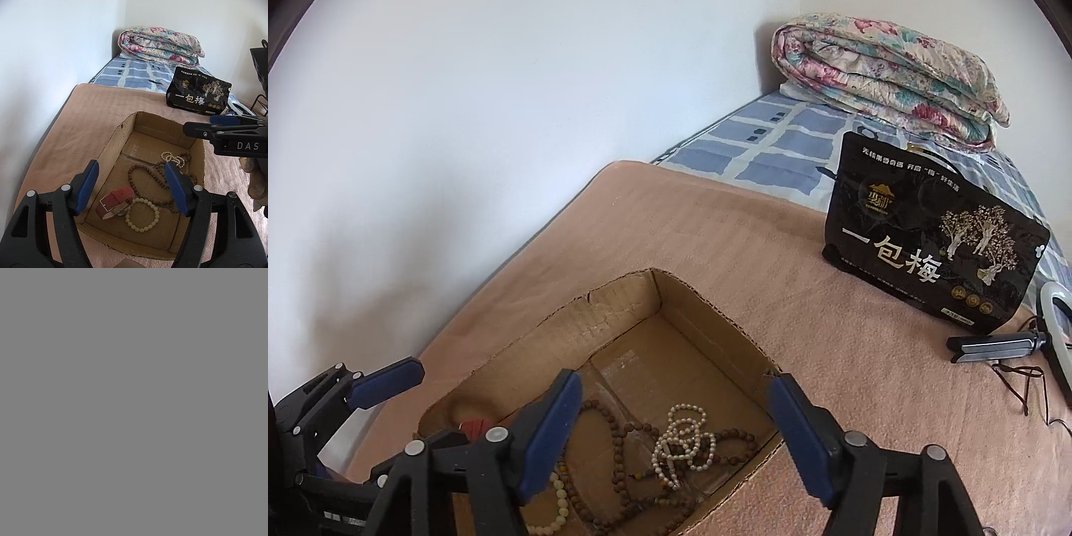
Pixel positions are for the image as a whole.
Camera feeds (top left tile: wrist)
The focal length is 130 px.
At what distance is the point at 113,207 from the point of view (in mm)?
144

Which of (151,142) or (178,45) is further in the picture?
(178,45)

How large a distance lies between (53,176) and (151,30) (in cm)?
106.3

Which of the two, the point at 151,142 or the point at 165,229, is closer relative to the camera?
the point at 165,229

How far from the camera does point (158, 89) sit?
0.535 metres

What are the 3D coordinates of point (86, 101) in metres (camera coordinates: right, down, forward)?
(-0.157, -0.108, 0.391)

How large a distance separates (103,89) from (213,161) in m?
0.436

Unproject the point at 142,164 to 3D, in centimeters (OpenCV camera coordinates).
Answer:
(1.9, 6.4, 25.6)

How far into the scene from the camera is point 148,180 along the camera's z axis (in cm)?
23.5

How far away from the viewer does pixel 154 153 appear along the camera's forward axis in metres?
0.282

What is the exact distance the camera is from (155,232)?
0.539 feet

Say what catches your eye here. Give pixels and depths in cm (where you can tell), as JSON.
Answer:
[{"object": "red watch strap", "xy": [116, 201], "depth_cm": 14.9}, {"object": "white pearl necklace", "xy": [173, 159]}, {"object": "black snack bag", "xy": [198, 95], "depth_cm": 38.6}, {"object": "folded floral quilt", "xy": [159, 46], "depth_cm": 83.0}, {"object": "pale bead bracelet", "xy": [142, 216]}, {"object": "open cardboard box", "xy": [109, 142], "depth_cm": 21.8}]

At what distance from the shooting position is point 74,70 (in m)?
0.393

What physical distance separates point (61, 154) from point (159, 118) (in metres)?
0.234

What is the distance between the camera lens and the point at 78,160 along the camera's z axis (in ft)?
0.810

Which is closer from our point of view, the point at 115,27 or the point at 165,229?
the point at 165,229

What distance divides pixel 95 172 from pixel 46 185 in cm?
17.7

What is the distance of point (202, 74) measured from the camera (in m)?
0.340
